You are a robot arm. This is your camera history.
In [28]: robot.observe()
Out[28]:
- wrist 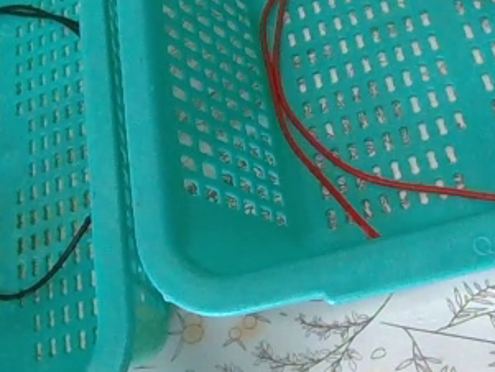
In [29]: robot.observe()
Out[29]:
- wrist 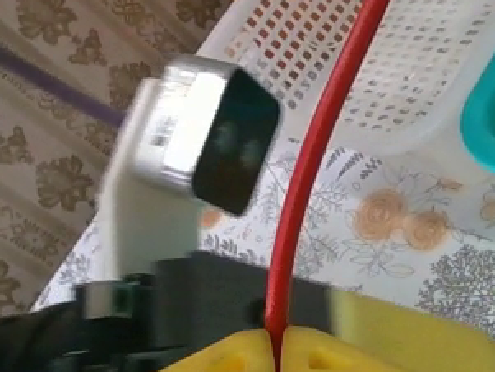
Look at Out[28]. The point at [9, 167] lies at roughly 39.9 centimetres from the camera.
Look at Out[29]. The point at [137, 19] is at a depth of 77.2 centimetres.
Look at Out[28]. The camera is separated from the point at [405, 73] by 32.5 centimetres.
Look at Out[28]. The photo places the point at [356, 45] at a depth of 33.8 centimetres.
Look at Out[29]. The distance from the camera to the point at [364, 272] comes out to 42.2 centimetres.
